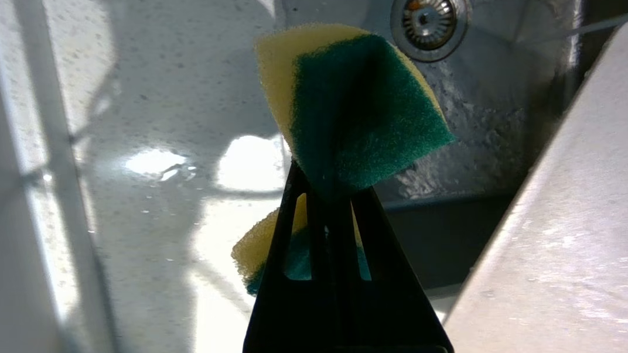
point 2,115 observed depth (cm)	21
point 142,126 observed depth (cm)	28
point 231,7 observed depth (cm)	27
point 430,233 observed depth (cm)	51
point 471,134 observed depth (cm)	59
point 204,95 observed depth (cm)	28
